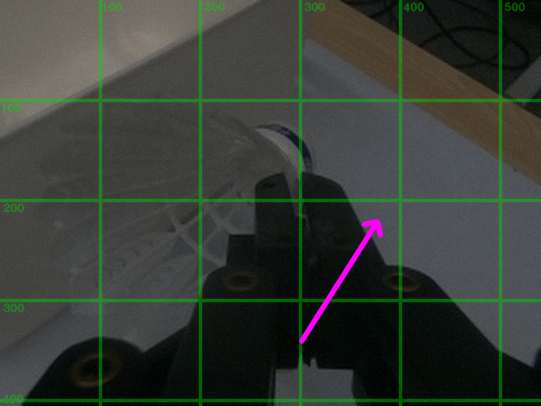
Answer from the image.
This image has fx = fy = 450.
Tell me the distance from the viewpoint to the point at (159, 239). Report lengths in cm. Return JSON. {"result_cm": 15.8}
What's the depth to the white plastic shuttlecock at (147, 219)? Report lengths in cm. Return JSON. {"result_cm": 15.9}
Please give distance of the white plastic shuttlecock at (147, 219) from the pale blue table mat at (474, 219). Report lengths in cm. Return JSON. {"result_cm": 23.7}
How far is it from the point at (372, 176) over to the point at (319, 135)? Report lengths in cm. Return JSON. {"result_cm": 4.9}
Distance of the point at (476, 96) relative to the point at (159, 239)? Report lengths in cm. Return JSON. {"result_cm": 35.7}
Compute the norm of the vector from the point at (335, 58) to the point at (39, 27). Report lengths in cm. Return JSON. {"result_cm": 23.4}
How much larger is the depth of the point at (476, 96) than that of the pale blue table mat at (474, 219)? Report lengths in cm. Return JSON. {"result_cm": 10.0}
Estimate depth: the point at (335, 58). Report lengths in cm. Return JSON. {"result_cm": 38.1}
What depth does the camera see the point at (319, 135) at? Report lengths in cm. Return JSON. {"result_cm": 33.2}
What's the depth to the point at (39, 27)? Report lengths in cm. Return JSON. {"result_cm": 30.1}
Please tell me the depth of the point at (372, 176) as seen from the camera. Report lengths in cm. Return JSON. {"result_cm": 31.8}
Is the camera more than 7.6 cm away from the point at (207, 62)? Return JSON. {"result": true}
